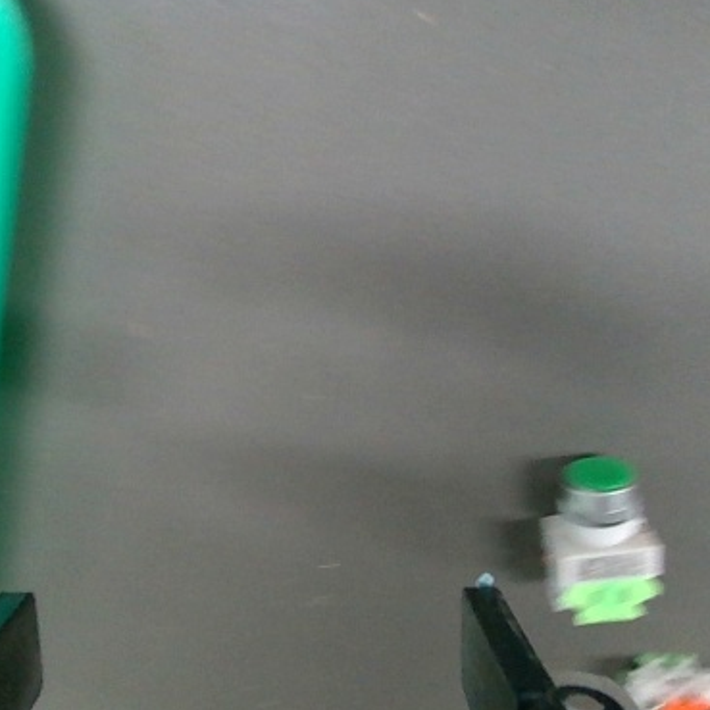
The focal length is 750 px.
> Would shoving the green button at (599, 476) leftward bring it closer to the middle of the picture?
A) no
B) yes
B
> To push the green button at (599, 476) off the farther of the photo's left and right edges, which side of it do I poke, right or left?
A) right
B) left
A
